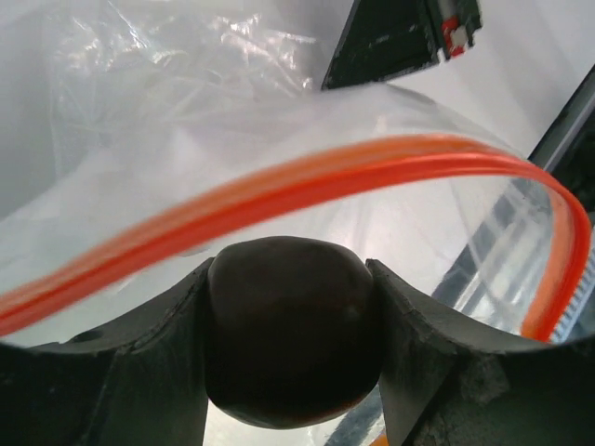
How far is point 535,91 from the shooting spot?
35.6 centimetres

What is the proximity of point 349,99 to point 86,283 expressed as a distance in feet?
0.688

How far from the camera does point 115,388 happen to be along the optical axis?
0.203 ft

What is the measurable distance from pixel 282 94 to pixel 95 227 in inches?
5.72

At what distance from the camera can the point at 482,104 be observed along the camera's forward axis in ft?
1.069

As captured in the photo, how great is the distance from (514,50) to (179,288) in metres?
0.388

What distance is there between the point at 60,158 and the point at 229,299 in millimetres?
157

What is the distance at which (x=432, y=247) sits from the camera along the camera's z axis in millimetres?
295

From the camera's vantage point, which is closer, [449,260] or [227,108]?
[227,108]

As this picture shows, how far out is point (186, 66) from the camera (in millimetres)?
225

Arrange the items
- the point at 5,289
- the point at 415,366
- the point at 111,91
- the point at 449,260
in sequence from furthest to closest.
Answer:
the point at 449,260 → the point at 111,91 → the point at 5,289 → the point at 415,366

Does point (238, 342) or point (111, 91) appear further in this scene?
point (111, 91)

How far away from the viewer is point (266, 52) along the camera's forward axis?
0.246m

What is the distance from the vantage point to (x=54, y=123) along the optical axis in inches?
7.75

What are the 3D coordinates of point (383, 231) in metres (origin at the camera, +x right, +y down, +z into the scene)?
(0.063, 0.006, 0.276)

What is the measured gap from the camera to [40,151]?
19.4 centimetres

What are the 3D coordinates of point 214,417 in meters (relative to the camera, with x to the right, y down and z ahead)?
(-0.053, 0.119, 0.220)
